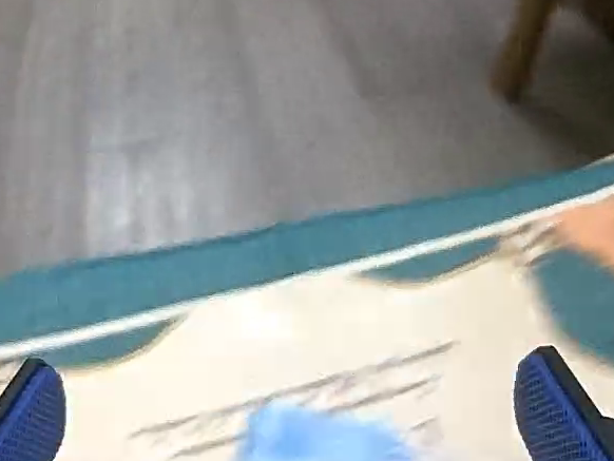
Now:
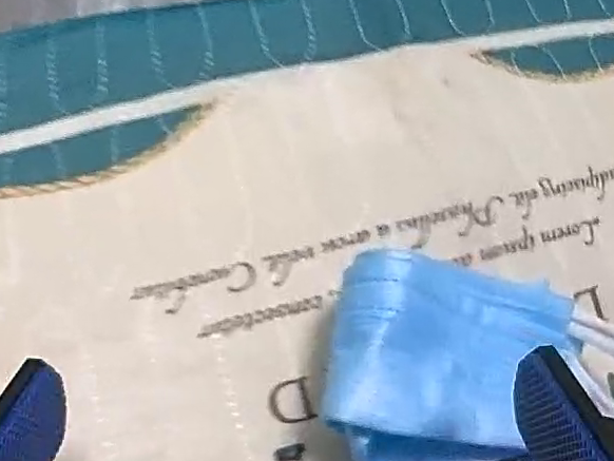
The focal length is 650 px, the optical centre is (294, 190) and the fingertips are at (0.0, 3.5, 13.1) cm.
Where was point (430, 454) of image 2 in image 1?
out of view
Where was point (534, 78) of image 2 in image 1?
[401, 284]
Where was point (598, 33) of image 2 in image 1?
[452, 245]
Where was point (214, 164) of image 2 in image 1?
[180, 356]
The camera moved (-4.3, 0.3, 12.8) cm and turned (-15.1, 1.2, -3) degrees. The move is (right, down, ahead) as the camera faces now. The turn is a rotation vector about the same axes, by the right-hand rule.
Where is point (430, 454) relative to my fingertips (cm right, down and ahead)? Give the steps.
In image 1: out of view, so can't triangulate
Depth by eye ≈ 15.4 cm
Right of the camera ≈ 3.5 cm
Down from the camera ≈ 6.7 cm
From the fingertips = (right, down, depth) − fingertips = (3.5, 6.7, 15.4) − (0.0, 3.5, 13.1) = (3.5, 3.2, 2.3) cm
Between the fingers? no
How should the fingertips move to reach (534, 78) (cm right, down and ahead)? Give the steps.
In image 1: (401, 284)
Lens distortion: too large to triangulate
Depth by eye ≈ 23.2 cm
Right of the camera ≈ 9.1 cm
Down from the camera ≈ -4.2 cm
From the fingertips = (right, down, depth) − fingertips = (9.1, -4.2, 23.2) − (0.0, 3.5, 13.1) = (9.1, -7.7, 10.1) cm
Between the fingers? no
